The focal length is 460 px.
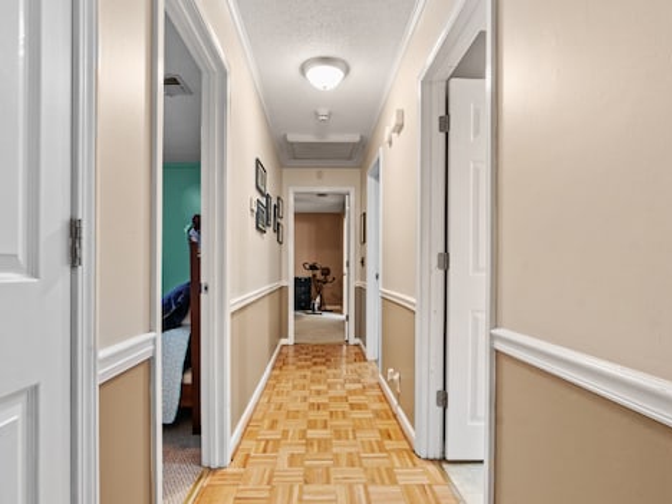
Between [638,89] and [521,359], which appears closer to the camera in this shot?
[638,89]

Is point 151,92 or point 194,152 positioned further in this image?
point 194,152

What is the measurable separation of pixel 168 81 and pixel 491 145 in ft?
8.47

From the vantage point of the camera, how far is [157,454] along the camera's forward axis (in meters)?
1.28

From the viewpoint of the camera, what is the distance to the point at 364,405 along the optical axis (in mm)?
3223

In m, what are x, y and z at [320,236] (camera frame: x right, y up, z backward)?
(-0.35, 0.36, -10.38)

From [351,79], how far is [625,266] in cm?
278

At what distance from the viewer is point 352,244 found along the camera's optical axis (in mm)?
5560

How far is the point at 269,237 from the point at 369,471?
7.55 ft

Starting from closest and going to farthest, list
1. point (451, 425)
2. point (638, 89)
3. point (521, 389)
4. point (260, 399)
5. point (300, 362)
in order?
point (638, 89) < point (521, 389) < point (451, 425) < point (260, 399) < point (300, 362)

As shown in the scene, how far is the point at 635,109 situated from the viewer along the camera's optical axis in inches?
30.8

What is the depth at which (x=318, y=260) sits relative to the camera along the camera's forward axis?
1038 cm

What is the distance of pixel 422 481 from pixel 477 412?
1.47 feet

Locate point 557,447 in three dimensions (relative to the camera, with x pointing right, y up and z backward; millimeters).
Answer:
(481, -424, -1006)

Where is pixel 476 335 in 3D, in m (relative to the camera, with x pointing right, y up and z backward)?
(0.70, -0.42, -2.30)

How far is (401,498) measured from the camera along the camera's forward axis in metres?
1.93

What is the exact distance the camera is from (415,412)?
2413mm

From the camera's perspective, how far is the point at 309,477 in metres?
2.11

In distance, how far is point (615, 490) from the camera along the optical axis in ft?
2.68

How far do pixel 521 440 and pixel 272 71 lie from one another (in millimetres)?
2725

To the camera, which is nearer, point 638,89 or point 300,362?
point 638,89

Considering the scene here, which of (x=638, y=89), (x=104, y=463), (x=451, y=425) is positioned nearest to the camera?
(x=638, y=89)

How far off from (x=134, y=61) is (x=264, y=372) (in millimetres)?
2940
